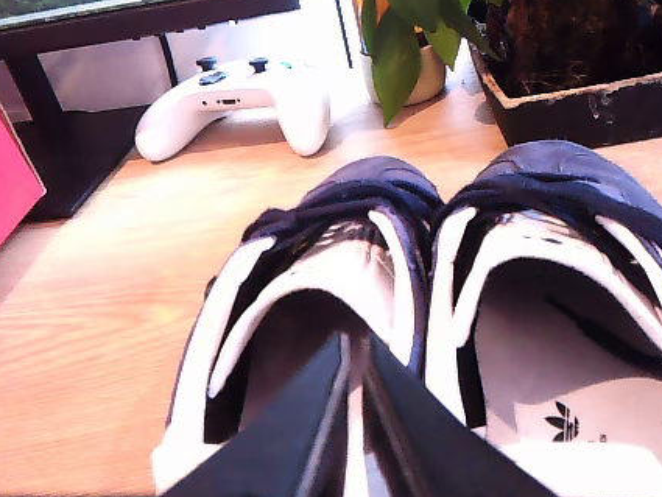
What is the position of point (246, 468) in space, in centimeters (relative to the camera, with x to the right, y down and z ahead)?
(-1.0, 2.6, 8.6)

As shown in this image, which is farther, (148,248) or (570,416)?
(148,248)

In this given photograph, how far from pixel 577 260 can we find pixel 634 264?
0.021 metres

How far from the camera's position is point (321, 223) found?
0.273 m

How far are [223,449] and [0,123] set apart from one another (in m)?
0.452

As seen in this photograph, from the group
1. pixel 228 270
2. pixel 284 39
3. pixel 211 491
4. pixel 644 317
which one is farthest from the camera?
pixel 284 39

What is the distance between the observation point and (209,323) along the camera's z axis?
0.799ft

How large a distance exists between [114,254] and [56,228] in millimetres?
72

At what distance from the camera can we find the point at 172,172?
1.754 feet

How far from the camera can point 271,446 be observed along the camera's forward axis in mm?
91

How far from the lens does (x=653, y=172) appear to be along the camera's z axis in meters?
0.398

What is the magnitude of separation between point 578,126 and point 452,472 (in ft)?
1.237

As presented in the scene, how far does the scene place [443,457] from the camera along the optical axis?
0.289 feet

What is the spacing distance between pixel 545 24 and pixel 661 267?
300 mm

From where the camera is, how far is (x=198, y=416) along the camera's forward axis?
0.727ft

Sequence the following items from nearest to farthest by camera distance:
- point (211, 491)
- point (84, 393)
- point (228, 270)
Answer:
point (211, 491) < point (228, 270) < point (84, 393)

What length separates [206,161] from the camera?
54.0 cm

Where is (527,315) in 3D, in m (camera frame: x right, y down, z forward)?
(0.076, 0.026, 0.278)

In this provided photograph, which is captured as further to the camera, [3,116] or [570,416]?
[3,116]

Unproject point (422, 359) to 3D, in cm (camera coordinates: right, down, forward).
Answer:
(2.8, 3.3, 21.7)

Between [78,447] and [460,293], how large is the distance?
0.196 m

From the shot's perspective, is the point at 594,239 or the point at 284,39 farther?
the point at 284,39

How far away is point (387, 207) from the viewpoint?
260mm
